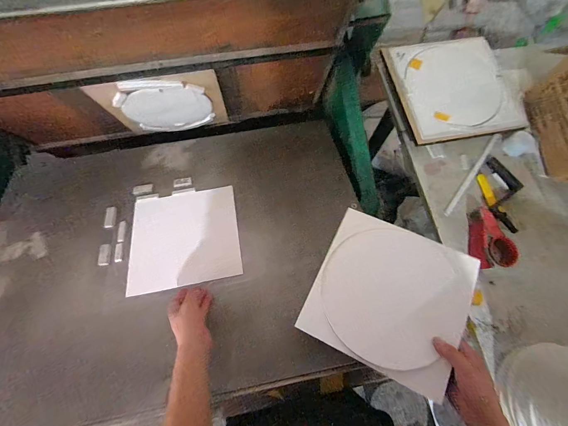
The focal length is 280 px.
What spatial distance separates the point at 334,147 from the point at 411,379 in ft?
1.990

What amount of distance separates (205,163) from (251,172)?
14.2 cm

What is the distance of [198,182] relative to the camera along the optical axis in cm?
78.0

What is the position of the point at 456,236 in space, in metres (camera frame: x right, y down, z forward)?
(0.483, 0.067, 0.790)

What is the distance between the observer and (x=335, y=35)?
66.4 centimetres

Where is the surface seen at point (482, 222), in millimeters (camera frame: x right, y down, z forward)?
(540, 25, 771)

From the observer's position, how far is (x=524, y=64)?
100.5 cm

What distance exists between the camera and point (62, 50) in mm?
592

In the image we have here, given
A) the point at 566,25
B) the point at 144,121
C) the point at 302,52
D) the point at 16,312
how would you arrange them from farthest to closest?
the point at 566,25 > the point at 144,121 > the point at 302,52 > the point at 16,312

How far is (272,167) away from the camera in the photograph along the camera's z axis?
792 mm

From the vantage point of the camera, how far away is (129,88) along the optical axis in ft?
2.307

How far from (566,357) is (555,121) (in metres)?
0.660

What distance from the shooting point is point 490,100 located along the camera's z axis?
89.5cm

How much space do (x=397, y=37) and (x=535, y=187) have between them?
1.237 meters

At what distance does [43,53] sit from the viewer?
0.598 metres

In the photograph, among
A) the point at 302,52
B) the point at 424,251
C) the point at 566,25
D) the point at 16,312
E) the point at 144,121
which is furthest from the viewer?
the point at 566,25

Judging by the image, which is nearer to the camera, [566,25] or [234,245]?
[234,245]

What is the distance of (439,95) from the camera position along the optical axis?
975mm

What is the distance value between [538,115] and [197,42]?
1.049 metres

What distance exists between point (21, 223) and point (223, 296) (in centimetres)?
60.8

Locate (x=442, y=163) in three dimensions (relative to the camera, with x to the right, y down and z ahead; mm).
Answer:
(480, -149, 856)

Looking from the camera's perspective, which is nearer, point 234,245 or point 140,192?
point 234,245
